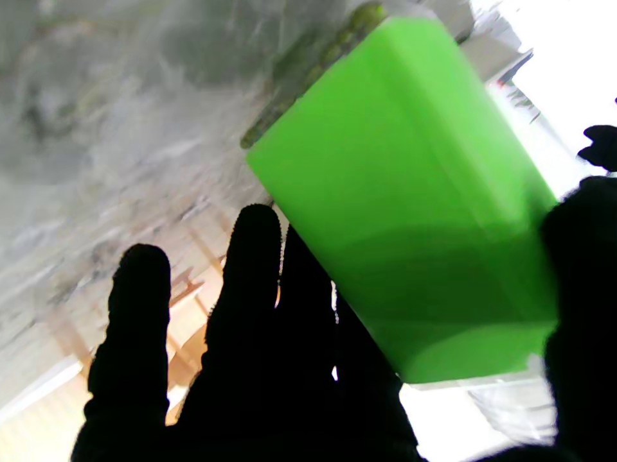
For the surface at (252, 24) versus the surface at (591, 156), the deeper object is the surface at (591, 156).
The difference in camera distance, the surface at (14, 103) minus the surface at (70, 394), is -15.2 in.
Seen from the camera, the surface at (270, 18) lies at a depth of 3.3 in.
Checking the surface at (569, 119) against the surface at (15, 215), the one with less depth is the surface at (15, 215).
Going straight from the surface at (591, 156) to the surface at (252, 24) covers 13.7 in.
